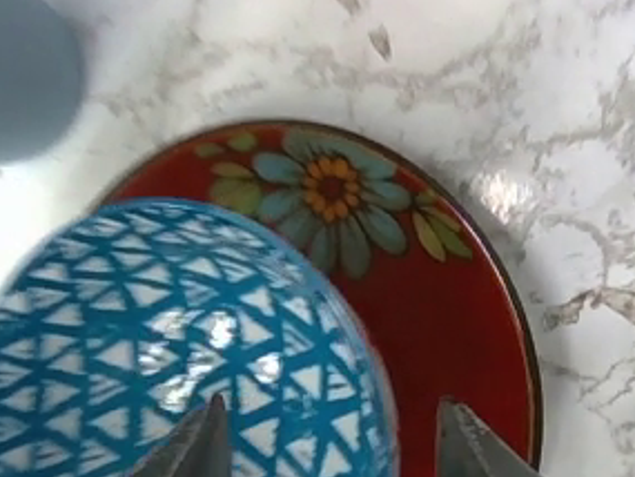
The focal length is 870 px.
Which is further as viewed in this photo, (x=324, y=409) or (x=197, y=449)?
(x=324, y=409)

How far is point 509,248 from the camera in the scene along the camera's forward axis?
234 mm

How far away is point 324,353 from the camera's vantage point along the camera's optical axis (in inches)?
9.02

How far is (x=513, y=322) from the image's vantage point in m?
0.213

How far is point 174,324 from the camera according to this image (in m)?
0.243

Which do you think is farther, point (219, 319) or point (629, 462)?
point (219, 319)

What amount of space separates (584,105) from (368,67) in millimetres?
62

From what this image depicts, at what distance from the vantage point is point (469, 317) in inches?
8.77

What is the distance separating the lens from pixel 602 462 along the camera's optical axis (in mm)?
220

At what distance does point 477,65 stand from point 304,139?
0.169 feet

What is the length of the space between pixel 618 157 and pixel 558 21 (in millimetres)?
40

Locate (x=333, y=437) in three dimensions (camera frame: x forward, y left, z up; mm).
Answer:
(230, -4, -53)

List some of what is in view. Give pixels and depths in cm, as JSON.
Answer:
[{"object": "dark red-brown plate", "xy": [448, 304], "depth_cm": 22.7}, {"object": "blue-and-white bowl", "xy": [137, 393], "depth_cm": 24.4}]

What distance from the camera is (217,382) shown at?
9.71 inches

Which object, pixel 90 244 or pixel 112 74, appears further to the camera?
pixel 112 74

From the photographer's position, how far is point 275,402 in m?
0.240

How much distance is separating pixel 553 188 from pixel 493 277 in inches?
1.27

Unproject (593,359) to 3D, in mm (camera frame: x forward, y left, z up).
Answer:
(223, -72, -32)
